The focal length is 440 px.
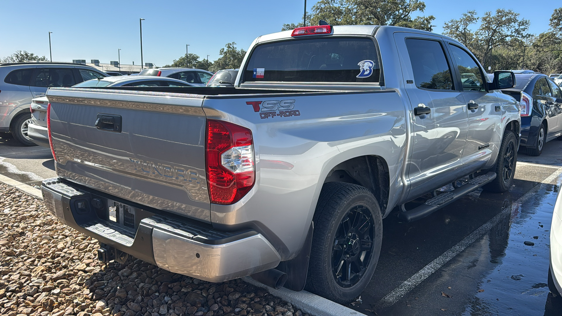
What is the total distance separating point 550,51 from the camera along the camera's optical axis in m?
62.9

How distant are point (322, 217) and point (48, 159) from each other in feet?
24.2

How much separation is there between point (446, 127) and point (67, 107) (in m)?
3.18

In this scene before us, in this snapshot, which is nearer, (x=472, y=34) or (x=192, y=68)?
(x=192, y=68)

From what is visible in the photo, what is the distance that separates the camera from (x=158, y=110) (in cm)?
240

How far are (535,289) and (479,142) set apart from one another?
197 centimetres

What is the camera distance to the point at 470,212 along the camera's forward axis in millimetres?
5277

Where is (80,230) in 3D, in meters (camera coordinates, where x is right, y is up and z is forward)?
(-1.36, -0.49, 2.97)

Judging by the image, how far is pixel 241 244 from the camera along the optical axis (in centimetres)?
230

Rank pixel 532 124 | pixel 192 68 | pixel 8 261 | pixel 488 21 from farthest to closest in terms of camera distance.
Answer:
pixel 488 21, pixel 192 68, pixel 532 124, pixel 8 261

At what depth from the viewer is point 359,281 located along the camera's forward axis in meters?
3.17

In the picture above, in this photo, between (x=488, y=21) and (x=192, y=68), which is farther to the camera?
(x=488, y=21)

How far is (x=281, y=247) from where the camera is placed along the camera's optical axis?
2568 millimetres

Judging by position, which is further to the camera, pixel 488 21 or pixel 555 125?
pixel 488 21

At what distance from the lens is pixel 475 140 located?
4.78 m

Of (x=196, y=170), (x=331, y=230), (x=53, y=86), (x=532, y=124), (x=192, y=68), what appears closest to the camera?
(x=196, y=170)

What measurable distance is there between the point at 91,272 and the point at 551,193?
5.88m

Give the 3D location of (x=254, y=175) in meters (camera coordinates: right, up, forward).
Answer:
(-0.14, -0.09, 2.28)

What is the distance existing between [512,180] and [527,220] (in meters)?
1.34

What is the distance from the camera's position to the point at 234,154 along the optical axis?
2.23m

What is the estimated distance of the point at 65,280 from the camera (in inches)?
132

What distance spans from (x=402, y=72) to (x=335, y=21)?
43.3 metres

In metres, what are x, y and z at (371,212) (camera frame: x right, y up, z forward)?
(0.66, -0.40, 3.19)
